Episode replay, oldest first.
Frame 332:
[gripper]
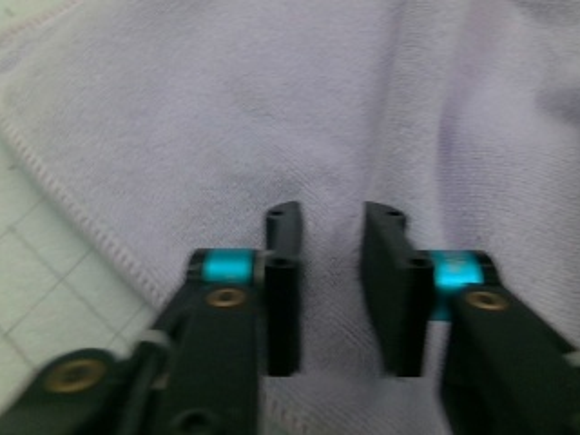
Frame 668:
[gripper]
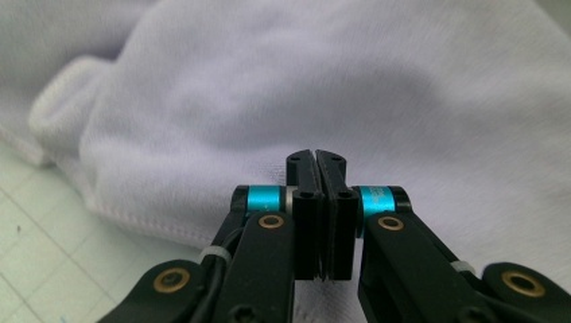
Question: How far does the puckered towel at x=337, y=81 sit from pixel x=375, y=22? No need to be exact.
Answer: It's about 0.05 meters.

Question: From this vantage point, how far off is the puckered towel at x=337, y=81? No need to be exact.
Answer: Depth: 0.13 meters.

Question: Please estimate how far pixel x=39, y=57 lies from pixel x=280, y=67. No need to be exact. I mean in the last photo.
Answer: Around 0.11 meters.

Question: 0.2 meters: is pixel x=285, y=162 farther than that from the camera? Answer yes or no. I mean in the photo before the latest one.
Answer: No.

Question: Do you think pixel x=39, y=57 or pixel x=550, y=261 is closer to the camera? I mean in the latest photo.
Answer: That's pixel x=550, y=261.

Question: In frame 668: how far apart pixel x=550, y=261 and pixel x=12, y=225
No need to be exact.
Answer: Around 0.20 meters, point to point.

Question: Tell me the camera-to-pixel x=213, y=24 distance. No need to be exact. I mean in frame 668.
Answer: I'd say 0.15 meters.

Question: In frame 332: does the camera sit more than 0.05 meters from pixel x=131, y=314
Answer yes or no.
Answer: Yes.

